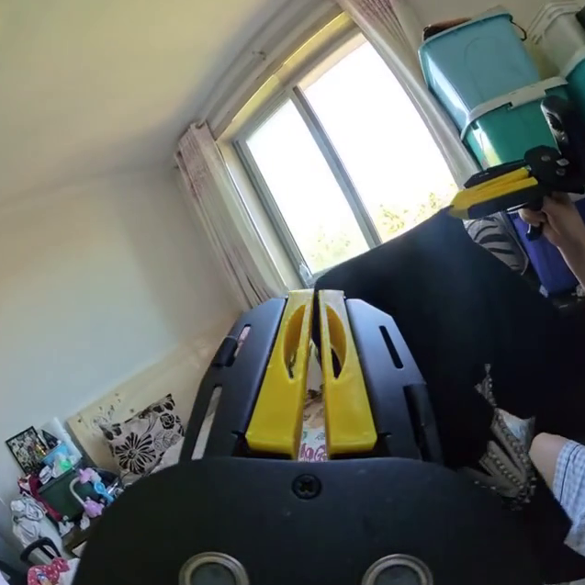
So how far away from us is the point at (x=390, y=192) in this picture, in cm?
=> Looks like 175.5 centimetres.
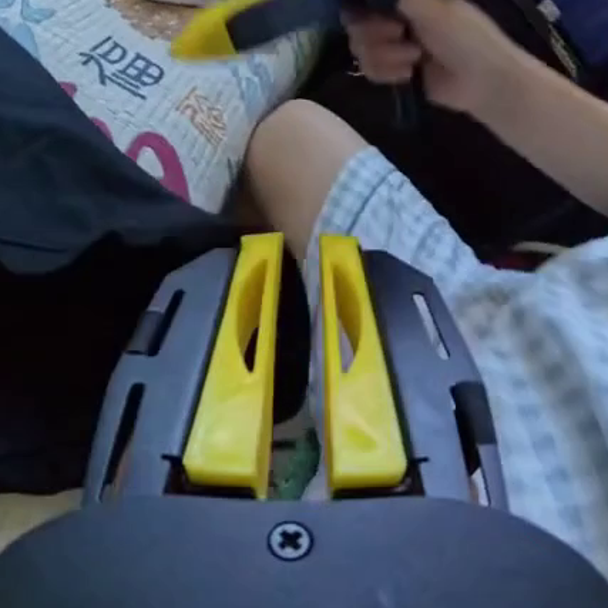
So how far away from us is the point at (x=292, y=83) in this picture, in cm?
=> Looks like 68.3 centimetres.
